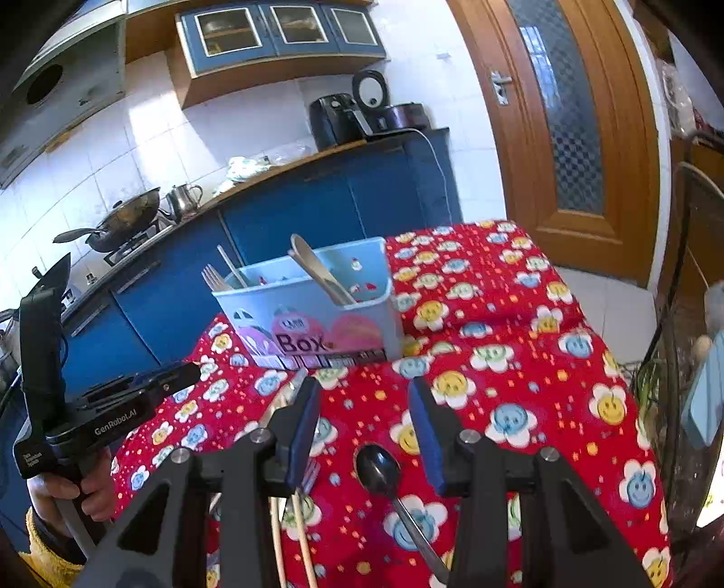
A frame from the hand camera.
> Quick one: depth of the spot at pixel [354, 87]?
~111.3 cm
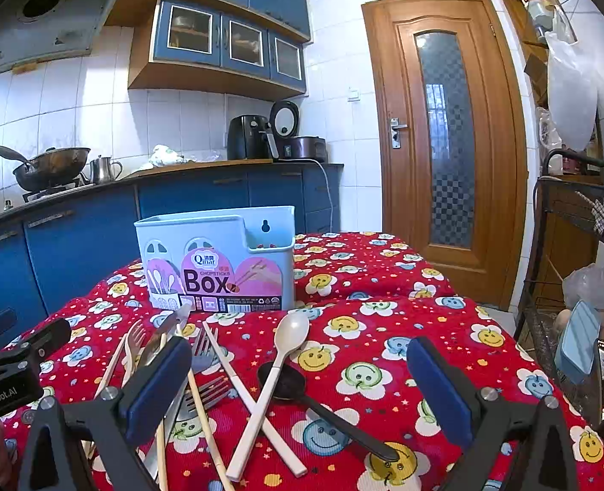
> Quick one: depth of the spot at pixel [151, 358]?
~19.0 cm
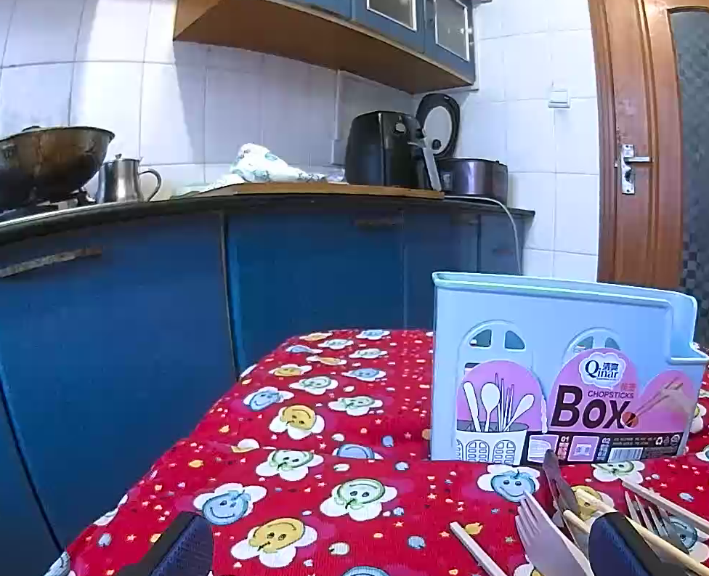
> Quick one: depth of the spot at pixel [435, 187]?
~128.7 cm
